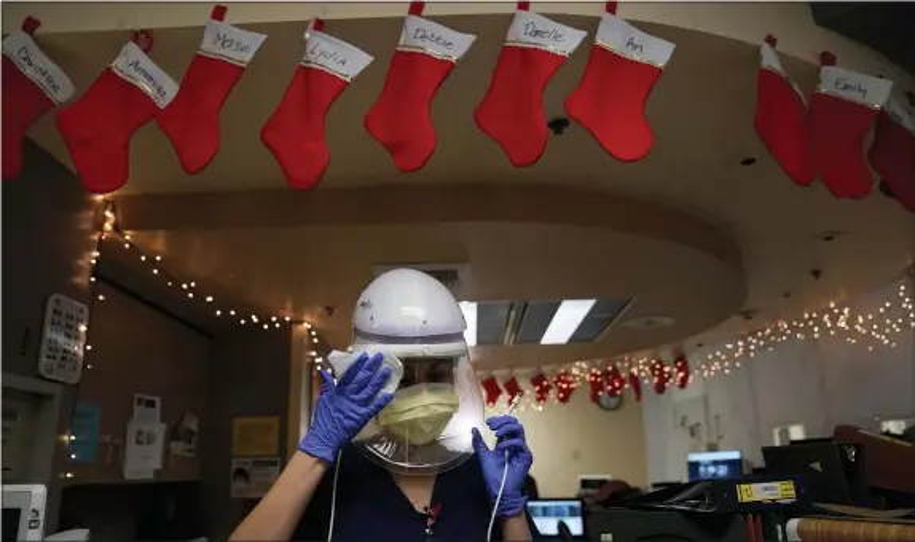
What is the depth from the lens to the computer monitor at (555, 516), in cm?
443.0
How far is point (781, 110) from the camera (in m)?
1.90
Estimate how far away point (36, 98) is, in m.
1.75
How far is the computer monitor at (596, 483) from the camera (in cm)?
732.0
